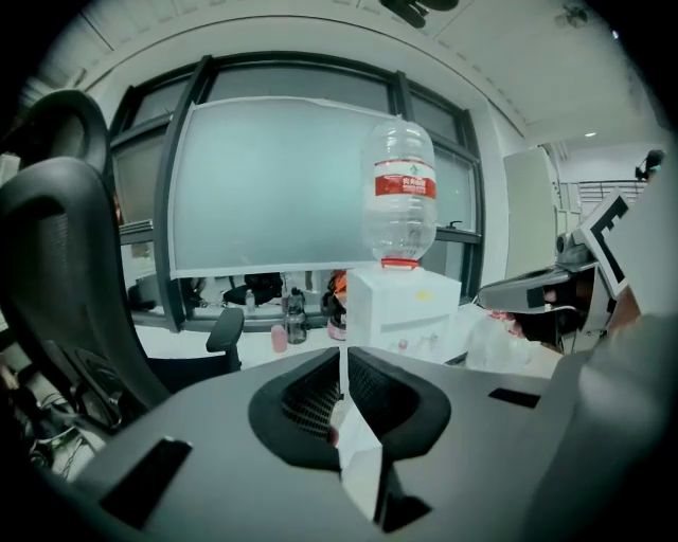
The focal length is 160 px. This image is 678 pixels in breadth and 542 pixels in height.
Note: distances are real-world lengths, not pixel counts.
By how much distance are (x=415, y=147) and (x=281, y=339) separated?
0.943 m

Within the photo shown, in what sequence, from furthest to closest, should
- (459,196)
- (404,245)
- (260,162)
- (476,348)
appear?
(459,196), (476,348), (260,162), (404,245)

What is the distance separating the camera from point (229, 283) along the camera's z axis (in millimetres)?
1040

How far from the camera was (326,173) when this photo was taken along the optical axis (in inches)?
35.52

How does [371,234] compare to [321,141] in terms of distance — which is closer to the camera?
[371,234]

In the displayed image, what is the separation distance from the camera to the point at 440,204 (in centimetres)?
113.2

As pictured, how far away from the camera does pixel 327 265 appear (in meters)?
1.009

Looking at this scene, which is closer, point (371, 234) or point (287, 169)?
point (371, 234)

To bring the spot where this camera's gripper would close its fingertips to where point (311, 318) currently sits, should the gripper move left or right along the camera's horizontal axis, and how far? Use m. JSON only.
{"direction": "left", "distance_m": 0.196}

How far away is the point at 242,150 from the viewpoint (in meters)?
0.745

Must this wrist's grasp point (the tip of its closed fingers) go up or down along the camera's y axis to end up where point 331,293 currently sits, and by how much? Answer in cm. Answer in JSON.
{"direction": "down", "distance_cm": 10.4}

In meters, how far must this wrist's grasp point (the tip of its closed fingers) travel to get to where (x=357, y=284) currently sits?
0.348

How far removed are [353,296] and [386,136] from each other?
19.34 inches

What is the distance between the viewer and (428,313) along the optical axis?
1.284 feet

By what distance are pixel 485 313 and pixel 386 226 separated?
3.952 ft

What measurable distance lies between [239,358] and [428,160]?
108.7cm

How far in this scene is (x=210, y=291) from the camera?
966 millimetres

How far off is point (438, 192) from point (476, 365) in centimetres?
138.1

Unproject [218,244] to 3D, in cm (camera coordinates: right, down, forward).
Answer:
(-72.3, -15.6, 81.6)

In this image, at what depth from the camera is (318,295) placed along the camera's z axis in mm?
1193

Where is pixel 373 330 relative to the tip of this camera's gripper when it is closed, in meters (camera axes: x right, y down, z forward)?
(0.074, 0.096, 0.264)

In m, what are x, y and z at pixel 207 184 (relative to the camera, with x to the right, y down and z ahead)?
(-0.795, -0.513, 0.727)

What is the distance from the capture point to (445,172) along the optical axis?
1108mm

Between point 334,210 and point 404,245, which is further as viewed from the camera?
point 334,210

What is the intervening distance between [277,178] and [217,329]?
2.796 feet

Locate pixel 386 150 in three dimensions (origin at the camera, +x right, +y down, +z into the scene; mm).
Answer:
(126, -327, 369)

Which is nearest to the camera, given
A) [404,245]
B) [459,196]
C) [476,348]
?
[404,245]
